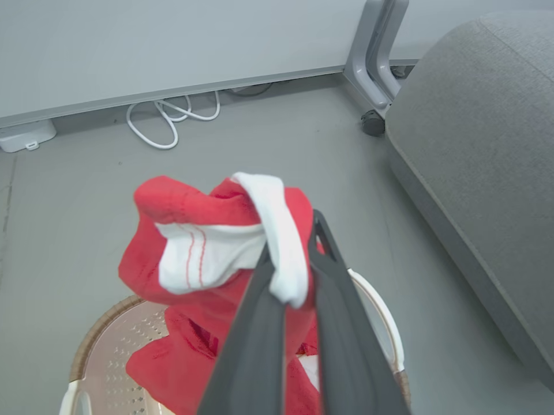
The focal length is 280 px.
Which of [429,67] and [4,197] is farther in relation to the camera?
[4,197]

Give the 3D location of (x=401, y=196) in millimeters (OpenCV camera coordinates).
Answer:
(276, -25, 594)

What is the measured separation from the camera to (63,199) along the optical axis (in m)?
0.521

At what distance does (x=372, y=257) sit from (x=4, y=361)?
567mm

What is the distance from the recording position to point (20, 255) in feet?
1.529

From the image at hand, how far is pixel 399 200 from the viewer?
1.926 ft

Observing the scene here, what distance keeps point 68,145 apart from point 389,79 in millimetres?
742

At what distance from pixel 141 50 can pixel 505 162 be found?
0.587 m

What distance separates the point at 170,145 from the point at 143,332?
38.7cm

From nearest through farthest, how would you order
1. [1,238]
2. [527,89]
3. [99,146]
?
1. [527,89]
2. [1,238]
3. [99,146]

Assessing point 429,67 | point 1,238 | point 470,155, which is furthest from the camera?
point 1,238

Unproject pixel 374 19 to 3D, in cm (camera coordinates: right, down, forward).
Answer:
(22.0, -42.6, 59.7)

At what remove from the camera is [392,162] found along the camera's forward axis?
543 millimetres

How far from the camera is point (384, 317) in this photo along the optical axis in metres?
0.287

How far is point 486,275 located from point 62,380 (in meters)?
0.606

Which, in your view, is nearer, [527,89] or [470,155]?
[527,89]

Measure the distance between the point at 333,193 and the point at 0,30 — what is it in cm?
58.0

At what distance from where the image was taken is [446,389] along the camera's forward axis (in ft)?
1.341

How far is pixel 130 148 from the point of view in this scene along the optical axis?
589 mm

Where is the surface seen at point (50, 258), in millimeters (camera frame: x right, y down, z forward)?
(-352, 80, 468)

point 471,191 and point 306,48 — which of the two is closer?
point 471,191

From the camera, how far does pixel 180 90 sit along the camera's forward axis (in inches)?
23.05

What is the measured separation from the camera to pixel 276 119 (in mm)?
676
